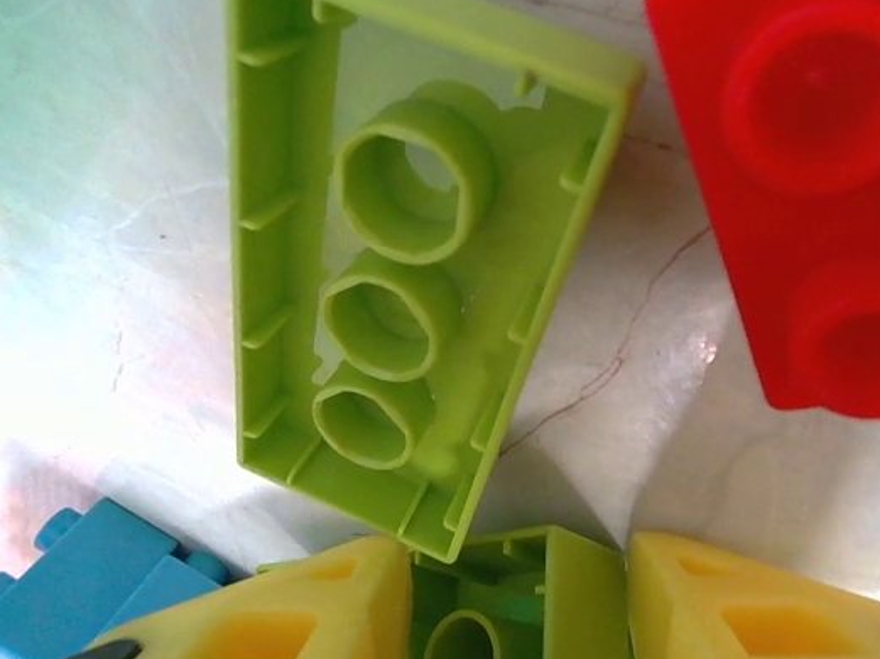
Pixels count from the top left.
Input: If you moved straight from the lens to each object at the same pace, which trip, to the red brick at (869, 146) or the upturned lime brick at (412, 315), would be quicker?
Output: The red brick
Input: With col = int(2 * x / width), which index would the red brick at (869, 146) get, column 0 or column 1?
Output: Column 1
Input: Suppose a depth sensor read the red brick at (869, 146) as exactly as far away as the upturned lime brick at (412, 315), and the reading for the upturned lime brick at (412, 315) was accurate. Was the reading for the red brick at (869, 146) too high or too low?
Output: Too high
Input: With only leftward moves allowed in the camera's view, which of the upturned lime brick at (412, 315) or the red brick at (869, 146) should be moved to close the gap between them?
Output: The red brick
